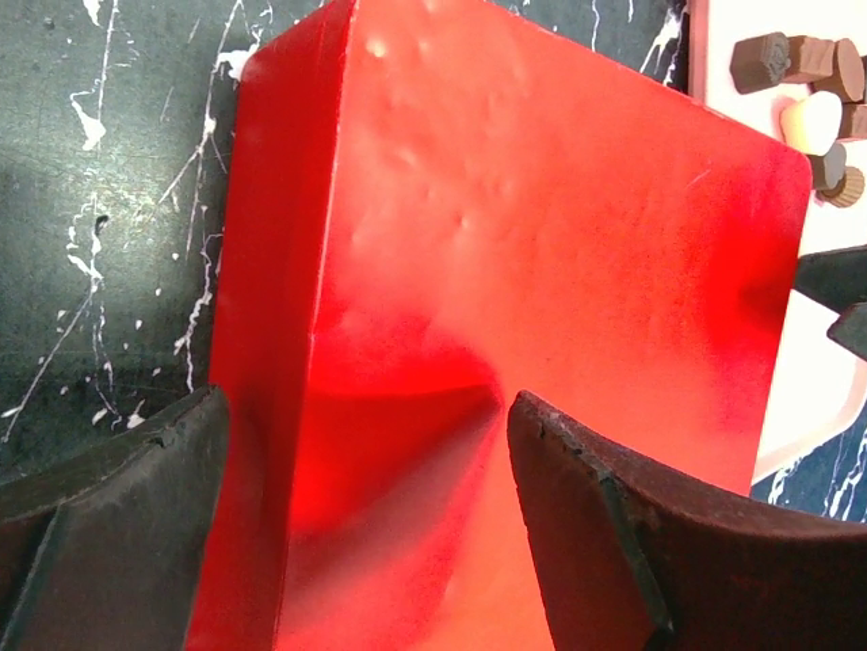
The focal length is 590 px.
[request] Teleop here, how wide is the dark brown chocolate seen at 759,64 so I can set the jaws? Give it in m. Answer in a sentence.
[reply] The dark brown chocolate seen at 759,64 is roughly 0.03 m across.
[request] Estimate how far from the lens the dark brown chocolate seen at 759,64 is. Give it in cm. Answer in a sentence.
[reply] Looking through the camera, the dark brown chocolate seen at 759,64 is about 28 cm away.
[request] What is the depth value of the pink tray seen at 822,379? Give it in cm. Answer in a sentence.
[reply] The camera sees the pink tray seen at 822,379 at a depth of 40 cm.
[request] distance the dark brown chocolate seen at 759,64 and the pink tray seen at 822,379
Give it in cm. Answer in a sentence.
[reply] A string stretched from the dark brown chocolate seen at 759,64 to the pink tray seen at 822,379 would measure 23 cm.
